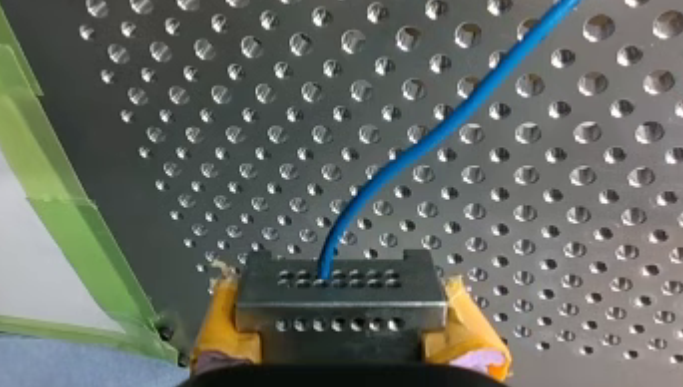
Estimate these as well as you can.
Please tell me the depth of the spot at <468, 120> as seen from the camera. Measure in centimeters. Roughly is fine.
23cm.
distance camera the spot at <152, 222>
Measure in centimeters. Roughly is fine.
32cm.
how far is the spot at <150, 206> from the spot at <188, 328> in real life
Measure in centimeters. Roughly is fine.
11cm.
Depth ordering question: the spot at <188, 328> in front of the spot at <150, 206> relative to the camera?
No.
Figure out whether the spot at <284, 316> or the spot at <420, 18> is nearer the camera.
The spot at <284, 316>.
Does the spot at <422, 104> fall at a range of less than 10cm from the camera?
No.
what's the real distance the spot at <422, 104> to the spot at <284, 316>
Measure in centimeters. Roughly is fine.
12cm.
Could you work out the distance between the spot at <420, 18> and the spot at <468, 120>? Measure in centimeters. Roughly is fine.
4cm.
